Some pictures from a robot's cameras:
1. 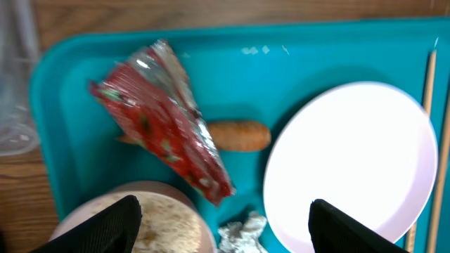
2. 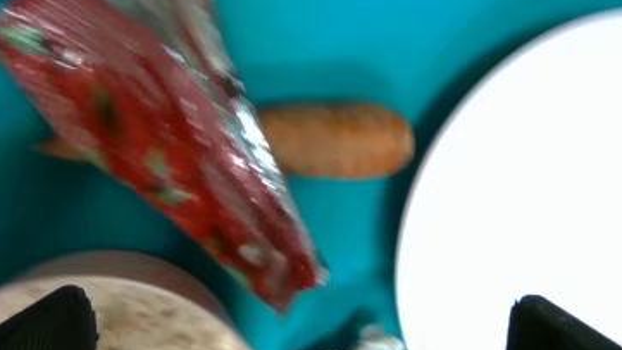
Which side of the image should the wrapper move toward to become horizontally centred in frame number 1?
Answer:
right
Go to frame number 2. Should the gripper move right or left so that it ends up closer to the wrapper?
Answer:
left
